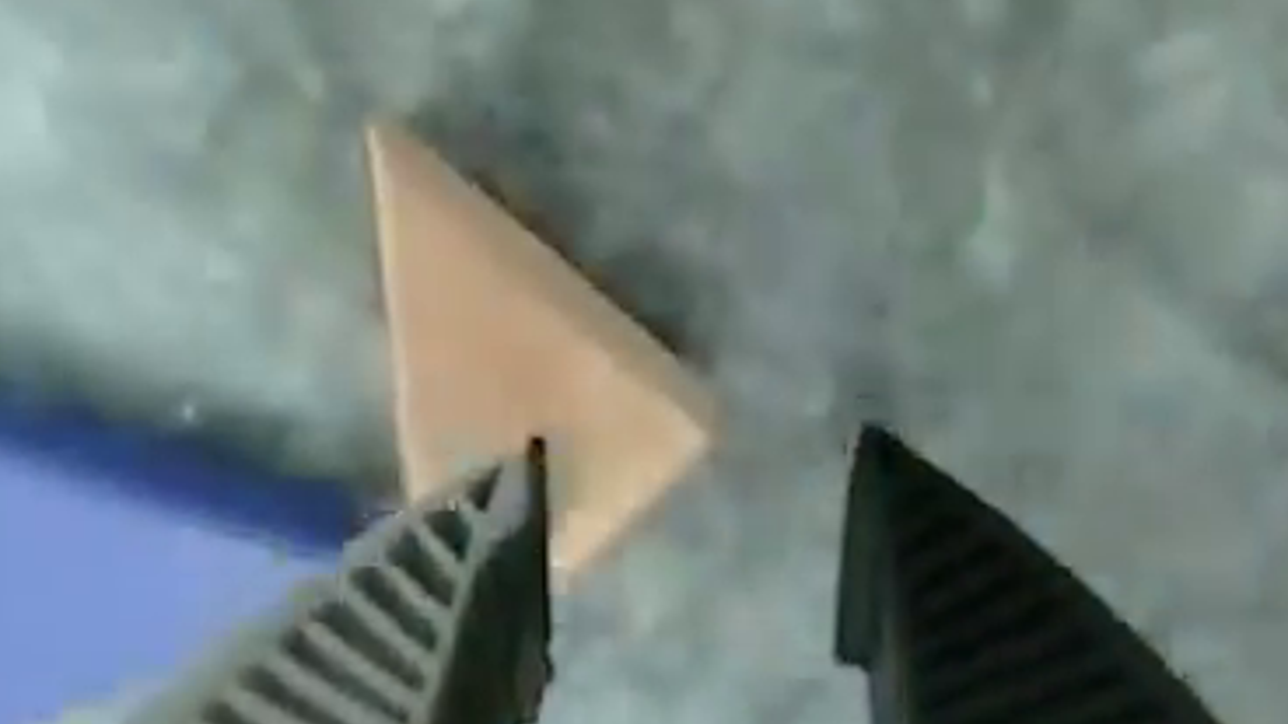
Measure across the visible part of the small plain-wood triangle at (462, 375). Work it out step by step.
Real span ≈ 1.9 cm
Edge pixels: (401, 447), (561, 263)
Span in pixels = √((561 - 401)² + (447 - 263)²) = 244 px
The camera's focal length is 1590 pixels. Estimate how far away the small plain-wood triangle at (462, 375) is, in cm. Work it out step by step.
Depth = focal length × real span / span in pixels = 1590 × 1.9 / 244 = 12.4 cm
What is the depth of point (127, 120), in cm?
11.6
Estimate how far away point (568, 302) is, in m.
0.118
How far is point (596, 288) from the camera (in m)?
0.122
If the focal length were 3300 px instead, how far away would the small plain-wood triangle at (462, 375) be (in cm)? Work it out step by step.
Depth = focal length × real span / span in pixels = 3300 × 1.9 / 244 = 25.7 cm
